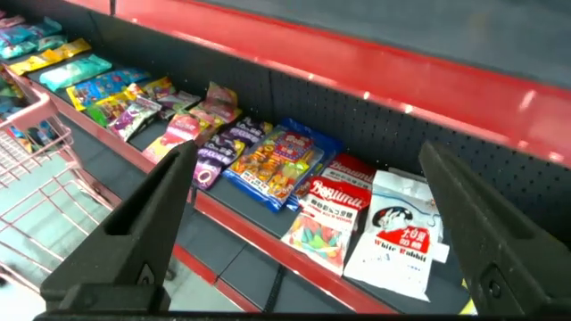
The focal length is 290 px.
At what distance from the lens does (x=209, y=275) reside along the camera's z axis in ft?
3.19

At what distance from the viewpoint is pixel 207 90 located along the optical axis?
0.94 m

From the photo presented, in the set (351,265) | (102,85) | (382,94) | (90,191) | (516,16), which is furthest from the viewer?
(90,191)

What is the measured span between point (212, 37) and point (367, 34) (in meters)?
0.15

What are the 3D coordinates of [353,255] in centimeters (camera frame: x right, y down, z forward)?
(12.1, 17.3, 53.1)

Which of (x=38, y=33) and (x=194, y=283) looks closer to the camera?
(x=194, y=283)

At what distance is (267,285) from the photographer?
0.93 metres

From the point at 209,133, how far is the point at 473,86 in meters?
0.68

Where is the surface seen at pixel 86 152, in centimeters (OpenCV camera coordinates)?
(-90.8, -3.1, 132.8)

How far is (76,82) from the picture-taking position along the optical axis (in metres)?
1.02

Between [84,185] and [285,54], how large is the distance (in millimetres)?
1208

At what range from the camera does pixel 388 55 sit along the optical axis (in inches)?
8.40

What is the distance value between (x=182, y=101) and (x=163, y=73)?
190mm

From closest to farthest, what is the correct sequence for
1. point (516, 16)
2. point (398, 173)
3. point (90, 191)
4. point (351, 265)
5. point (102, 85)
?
1. point (516, 16)
2. point (351, 265)
3. point (398, 173)
4. point (102, 85)
5. point (90, 191)

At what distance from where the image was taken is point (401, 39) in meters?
0.22

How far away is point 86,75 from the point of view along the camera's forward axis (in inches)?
40.59

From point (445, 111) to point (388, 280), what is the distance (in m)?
0.39

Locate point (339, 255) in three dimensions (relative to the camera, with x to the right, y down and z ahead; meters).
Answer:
(0.096, 0.173, 0.532)

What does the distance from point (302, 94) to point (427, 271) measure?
17.97 inches

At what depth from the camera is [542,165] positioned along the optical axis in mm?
508

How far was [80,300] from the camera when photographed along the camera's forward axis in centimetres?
6.2

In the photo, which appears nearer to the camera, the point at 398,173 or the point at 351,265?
the point at 351,265

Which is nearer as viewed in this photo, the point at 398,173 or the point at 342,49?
the point at 342,49
